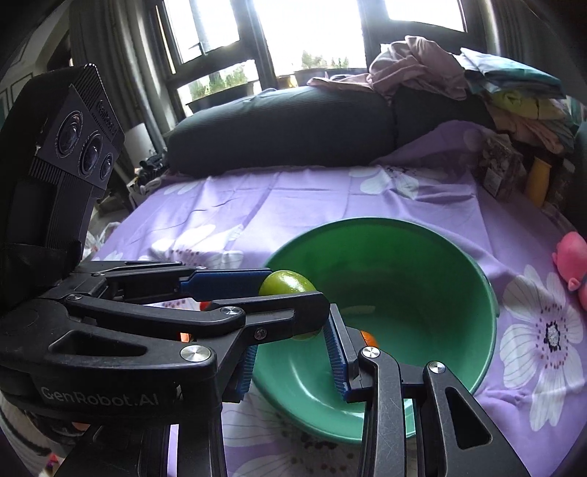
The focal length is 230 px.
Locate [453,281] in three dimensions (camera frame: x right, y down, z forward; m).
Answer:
(0.156, 0.029, 0.177)

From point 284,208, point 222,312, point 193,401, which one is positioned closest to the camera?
point 193,401

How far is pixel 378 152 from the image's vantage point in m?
0.496

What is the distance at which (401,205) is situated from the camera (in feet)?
1.052

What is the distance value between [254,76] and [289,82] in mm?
210

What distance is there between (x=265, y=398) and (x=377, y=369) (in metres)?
0.084

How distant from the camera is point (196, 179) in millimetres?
641

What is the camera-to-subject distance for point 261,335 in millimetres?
79

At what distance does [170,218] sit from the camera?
0.485 metres

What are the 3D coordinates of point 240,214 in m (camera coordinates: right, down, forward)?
(-0.095, -0.070, 0.411)

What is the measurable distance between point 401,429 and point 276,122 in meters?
0.632

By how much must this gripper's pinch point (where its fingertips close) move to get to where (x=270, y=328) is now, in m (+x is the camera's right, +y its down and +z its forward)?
(-0.009, -0.008, -0.049)

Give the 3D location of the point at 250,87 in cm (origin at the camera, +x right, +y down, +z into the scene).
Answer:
(-24.5, -96.0, 104.9)

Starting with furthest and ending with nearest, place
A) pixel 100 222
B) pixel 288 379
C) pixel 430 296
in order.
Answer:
pixel 100 222, pixel 430 296, pixel 288 379

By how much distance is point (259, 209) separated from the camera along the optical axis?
0.420 meters

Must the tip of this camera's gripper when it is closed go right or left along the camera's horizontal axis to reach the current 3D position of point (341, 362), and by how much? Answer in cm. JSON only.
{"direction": "right", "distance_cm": 1.7}

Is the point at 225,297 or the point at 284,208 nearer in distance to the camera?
the point at 225,297

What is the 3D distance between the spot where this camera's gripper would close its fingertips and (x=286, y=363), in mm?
83

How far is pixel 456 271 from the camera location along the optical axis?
172 millimetres

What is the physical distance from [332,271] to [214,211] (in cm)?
31.0

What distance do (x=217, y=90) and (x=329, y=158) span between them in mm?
1131

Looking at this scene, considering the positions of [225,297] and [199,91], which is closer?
[225,297]

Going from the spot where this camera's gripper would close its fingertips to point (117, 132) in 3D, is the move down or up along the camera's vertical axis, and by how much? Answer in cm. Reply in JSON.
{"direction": "up", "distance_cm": 10.4}

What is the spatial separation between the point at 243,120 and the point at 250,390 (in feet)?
2.098

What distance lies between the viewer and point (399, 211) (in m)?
0.312

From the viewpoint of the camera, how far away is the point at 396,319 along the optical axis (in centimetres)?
21.5

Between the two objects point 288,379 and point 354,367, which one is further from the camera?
point 288,379
